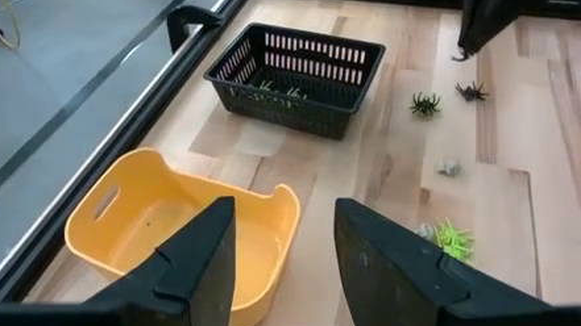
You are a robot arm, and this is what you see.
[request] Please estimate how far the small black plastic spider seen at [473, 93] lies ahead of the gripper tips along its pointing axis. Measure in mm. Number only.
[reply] 338
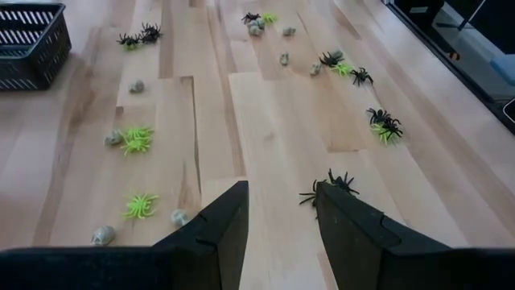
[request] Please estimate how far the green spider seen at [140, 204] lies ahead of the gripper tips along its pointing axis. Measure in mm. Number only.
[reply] 95
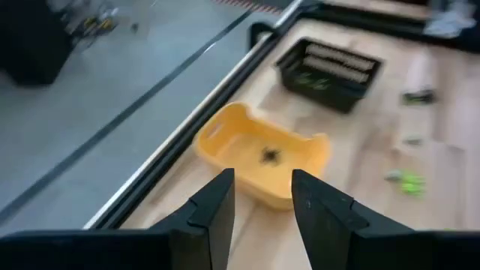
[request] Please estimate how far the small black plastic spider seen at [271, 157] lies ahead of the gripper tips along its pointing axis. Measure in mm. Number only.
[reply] 223
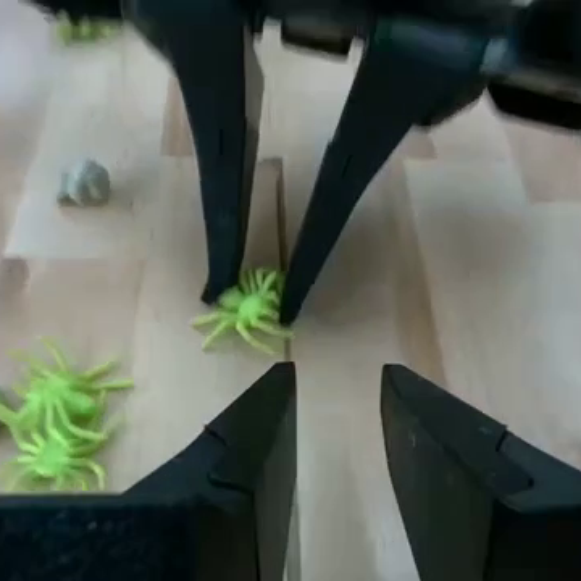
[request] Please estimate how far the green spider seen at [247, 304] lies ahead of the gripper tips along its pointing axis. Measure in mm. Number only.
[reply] 43
